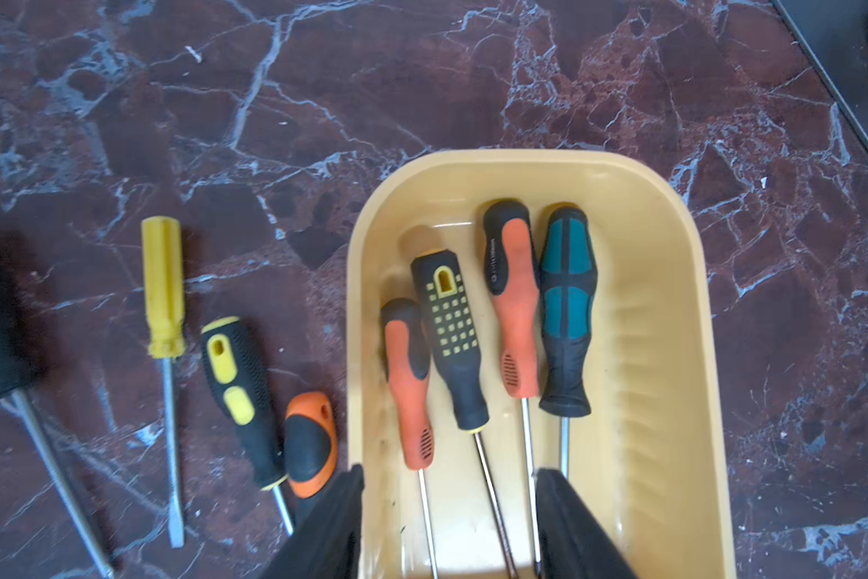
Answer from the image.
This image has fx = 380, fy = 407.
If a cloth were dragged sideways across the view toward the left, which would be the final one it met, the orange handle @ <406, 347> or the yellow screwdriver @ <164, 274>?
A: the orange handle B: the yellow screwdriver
B
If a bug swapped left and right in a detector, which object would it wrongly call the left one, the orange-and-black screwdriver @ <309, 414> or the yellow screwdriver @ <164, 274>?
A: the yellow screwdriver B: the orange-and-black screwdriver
B
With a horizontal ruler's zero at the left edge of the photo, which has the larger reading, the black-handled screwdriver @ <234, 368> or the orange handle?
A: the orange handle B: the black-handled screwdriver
A
